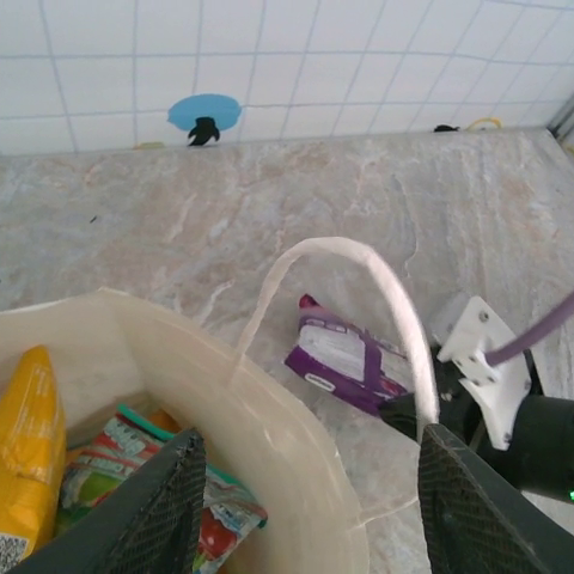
Would a small move of the gripper to the camera's right take it farther from the red-green packet near (116, 466)?
Yes
If one sentence says the crinkly yellow packet near (14, 455) is not left of centre and another says the crinkly yellow packet near (14, 455) is not right of centre, which sentence is correct, the first or the second?
The second
